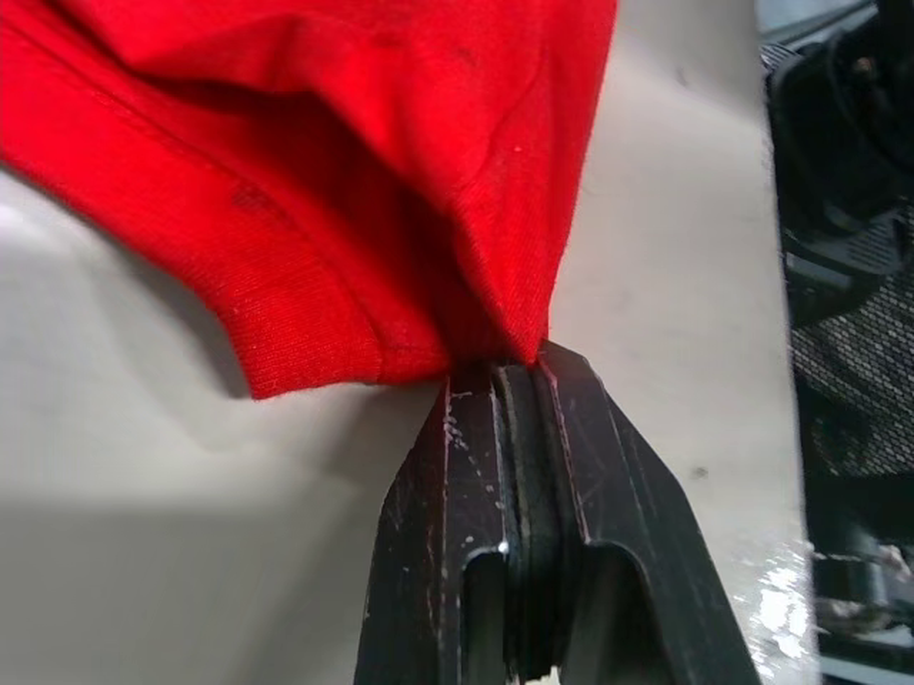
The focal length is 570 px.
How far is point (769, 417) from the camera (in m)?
0.12
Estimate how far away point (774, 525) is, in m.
0.11
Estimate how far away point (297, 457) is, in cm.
8.6
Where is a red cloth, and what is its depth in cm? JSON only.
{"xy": [417, 167], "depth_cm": 7.7}
